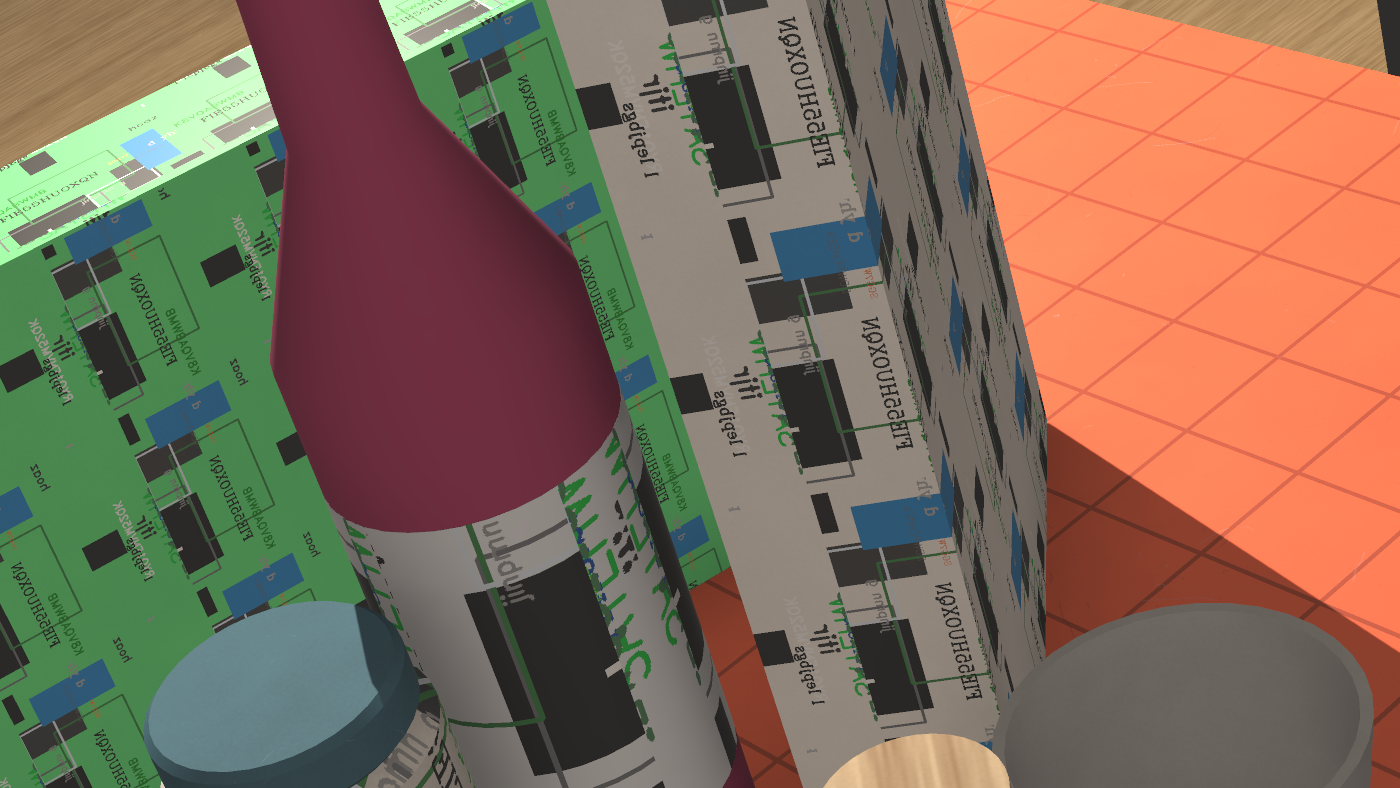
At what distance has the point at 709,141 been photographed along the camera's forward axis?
0.636m

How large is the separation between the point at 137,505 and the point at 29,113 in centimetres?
291.3

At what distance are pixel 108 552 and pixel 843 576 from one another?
209 mm

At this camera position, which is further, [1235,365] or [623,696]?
[1235,365]

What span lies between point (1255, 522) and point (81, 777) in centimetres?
33.9

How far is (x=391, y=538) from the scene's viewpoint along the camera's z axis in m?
0.685

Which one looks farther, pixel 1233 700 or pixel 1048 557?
pixel 1048 557

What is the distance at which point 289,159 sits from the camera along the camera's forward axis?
2.167ft

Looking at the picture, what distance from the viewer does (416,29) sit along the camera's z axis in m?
0.790

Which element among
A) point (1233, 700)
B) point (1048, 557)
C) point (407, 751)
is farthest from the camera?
point (1048, 557)

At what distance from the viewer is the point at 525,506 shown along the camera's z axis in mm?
679

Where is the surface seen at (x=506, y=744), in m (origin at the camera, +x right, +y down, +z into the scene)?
(-0.047, 0.085, 0.716)

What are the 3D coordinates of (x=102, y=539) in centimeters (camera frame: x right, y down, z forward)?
(-15.9, 3.9, 78.1)

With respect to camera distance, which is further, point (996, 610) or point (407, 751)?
point (996, 610)

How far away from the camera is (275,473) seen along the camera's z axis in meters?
0.801

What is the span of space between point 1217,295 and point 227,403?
1.102ft

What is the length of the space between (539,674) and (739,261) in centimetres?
11.8

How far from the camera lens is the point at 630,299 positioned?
2.752ft

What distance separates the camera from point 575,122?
31.80 inches

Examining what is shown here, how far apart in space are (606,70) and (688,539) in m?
0.277

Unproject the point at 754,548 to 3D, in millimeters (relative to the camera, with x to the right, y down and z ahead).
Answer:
(13, 37, 699)

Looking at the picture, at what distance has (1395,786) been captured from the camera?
744 millimetres

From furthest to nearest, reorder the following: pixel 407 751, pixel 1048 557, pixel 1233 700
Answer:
pixel 1048 557 > pixel 1233 700 > pixel 407 751
